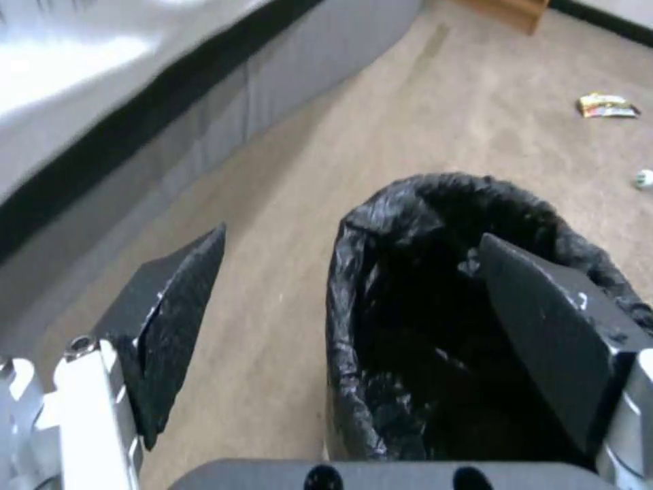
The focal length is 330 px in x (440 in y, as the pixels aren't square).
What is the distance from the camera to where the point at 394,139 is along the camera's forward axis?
79.8 centimetres

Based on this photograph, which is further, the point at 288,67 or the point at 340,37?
the point at 340,37

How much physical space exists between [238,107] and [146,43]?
1.105ft

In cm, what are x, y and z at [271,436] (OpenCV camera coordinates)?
(-7.2, 18.9, 43.4)

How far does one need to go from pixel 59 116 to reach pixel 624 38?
74.34 inches

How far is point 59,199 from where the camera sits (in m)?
0.329

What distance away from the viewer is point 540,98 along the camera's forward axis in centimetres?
100.6

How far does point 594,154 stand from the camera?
88.9 cm

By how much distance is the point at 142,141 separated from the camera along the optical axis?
410 mm

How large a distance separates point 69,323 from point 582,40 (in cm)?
173.2

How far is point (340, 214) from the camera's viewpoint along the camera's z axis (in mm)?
655

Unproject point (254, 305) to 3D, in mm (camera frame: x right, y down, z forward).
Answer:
(-114, 73, 526)

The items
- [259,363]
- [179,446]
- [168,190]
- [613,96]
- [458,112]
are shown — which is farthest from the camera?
[613,96]

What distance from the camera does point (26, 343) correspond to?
443mm

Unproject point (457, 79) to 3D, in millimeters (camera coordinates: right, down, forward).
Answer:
(391, -368, 989)

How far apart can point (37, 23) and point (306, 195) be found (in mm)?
474

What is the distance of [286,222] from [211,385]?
0.846 ft

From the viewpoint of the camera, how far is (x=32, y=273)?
1.378ft

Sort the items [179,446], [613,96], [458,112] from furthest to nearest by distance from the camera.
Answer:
[613,96] → [458,112] → [179,446]

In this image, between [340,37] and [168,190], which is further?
[340,37]

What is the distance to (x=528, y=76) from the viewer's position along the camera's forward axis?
1070 millimetres

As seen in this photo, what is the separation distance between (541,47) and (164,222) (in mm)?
1330

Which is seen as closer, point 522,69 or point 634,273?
point 634,273
